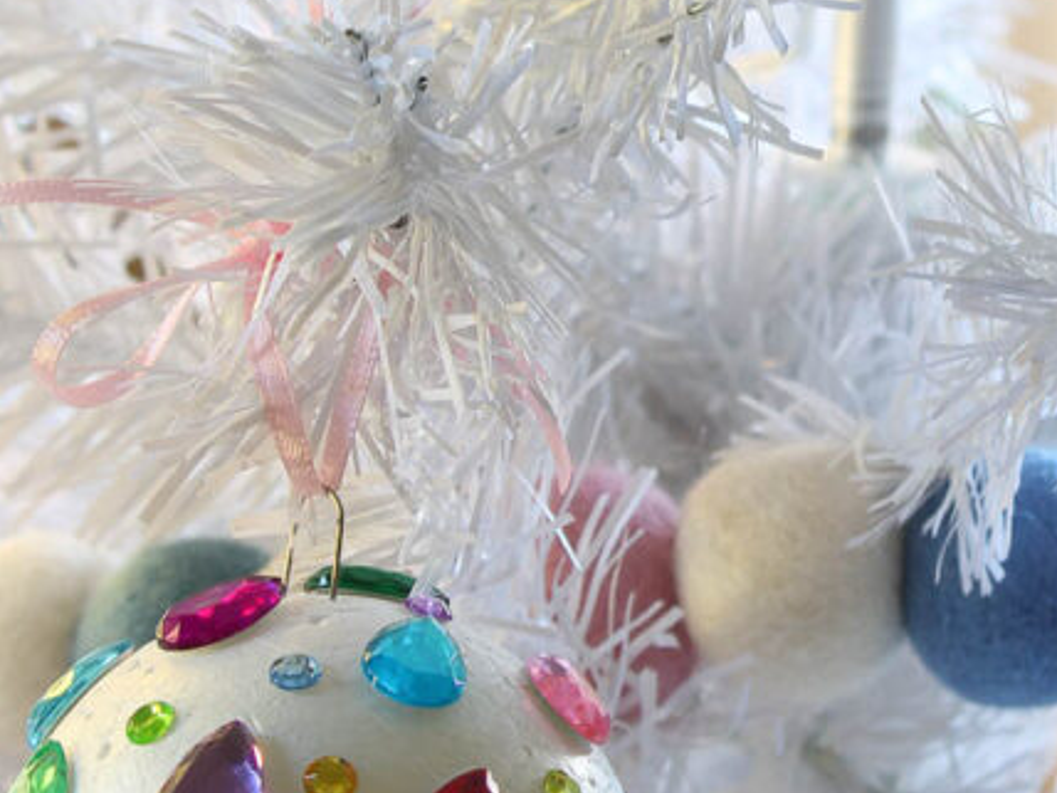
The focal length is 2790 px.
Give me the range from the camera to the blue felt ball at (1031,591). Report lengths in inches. 14.4 inches.
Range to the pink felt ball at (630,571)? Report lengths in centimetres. 37.7 centimetres.
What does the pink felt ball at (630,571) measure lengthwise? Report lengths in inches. 1.3 inches.
